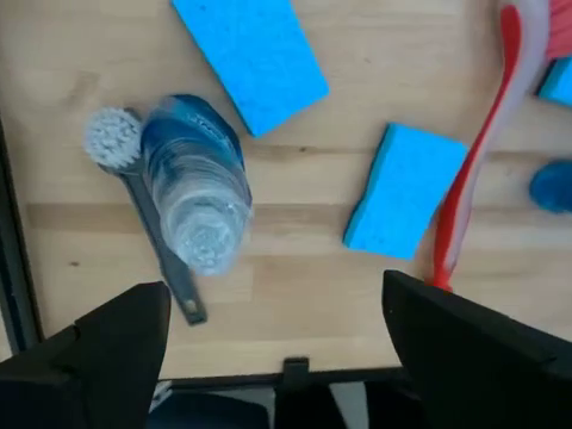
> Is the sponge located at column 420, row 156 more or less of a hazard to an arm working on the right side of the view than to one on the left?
more
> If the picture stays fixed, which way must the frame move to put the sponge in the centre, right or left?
right
